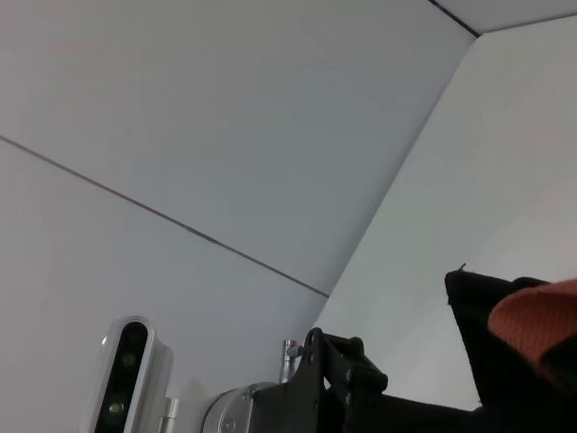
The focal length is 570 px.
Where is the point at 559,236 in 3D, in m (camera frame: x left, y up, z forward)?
(-0.219, -0.016, 0.464)

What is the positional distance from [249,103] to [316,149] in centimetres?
10.4

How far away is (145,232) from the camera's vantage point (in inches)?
27.45

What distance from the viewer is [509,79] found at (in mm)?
629

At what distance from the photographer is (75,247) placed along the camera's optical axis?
67.8cm

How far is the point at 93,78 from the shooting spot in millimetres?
645

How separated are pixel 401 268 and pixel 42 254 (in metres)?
0.414

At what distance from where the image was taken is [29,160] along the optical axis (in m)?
0.645

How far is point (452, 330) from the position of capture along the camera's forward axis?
530mm

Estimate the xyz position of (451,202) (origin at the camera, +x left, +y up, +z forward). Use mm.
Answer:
(-177, 15, 619)

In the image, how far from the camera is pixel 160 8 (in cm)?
64.9

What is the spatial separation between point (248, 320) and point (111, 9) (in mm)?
411

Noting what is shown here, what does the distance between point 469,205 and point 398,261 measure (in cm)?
11.3

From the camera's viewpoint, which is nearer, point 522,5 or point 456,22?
point 522,5

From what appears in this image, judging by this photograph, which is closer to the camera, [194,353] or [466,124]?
[466,124]

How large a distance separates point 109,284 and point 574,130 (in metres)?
0.531

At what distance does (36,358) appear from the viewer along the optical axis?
0.691 meters

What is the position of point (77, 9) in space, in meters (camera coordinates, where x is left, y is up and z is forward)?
(0.227, 0.223, 0.627)

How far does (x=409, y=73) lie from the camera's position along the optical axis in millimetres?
740

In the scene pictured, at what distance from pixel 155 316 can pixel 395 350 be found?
0.306 meters

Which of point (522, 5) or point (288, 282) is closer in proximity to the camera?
point (522, 5)
